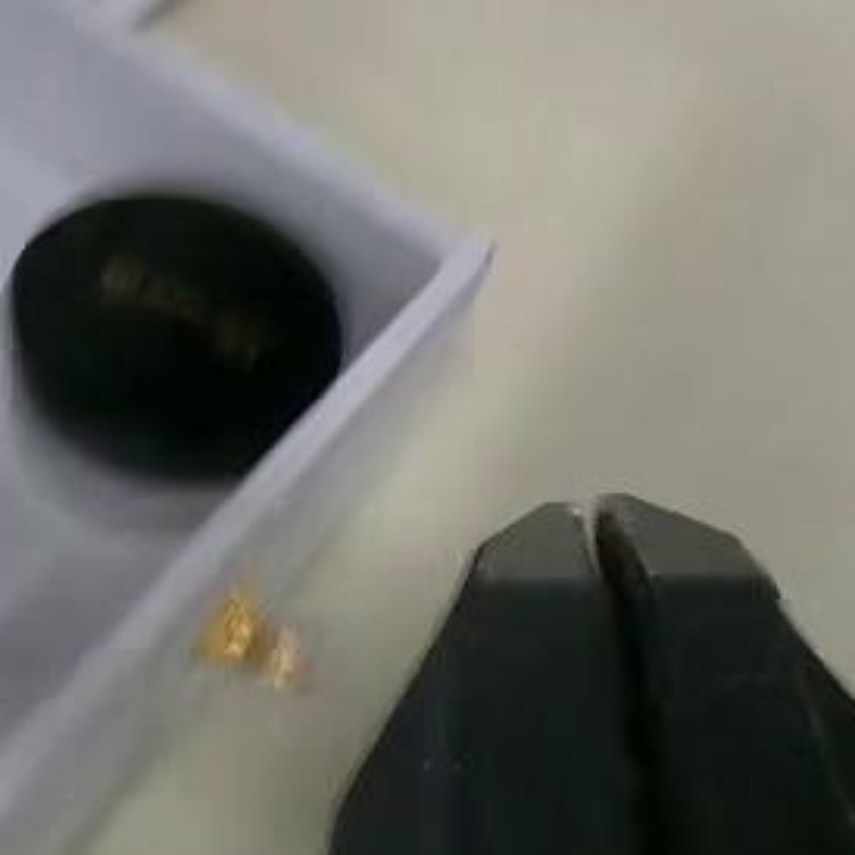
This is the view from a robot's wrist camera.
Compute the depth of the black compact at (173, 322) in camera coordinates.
19.0 cm.
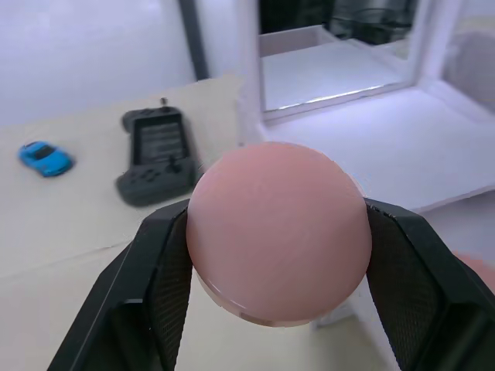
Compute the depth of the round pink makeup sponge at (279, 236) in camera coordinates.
7.9 cm.
